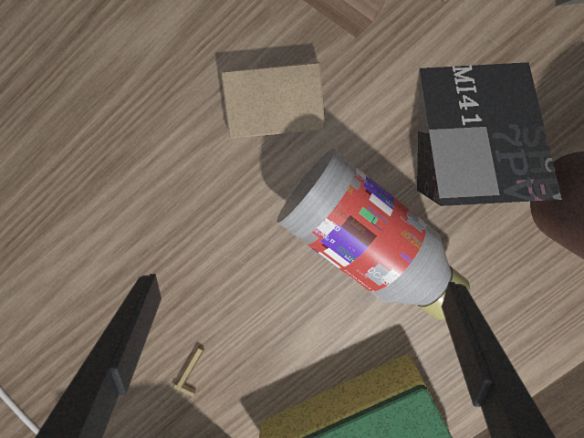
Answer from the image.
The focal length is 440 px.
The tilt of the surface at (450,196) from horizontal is 31 degrees.
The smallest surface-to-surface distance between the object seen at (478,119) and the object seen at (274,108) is 56 millimeters.
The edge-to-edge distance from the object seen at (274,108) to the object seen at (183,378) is 138 millimeters.
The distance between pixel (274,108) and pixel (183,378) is 186 millimeters.
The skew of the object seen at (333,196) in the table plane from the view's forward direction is 49 degrees.
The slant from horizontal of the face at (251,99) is 0 degrees.
